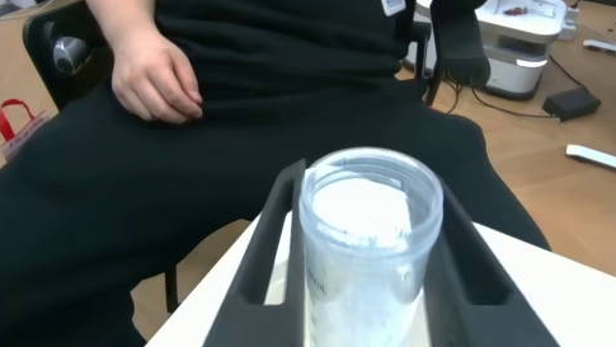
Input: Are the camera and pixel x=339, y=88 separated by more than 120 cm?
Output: no
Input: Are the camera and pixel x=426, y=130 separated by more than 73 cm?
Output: no
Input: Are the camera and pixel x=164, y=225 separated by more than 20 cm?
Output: yes
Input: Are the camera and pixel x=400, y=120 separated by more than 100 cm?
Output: no
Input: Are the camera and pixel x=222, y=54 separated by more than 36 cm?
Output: yes
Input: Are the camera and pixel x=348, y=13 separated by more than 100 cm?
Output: no
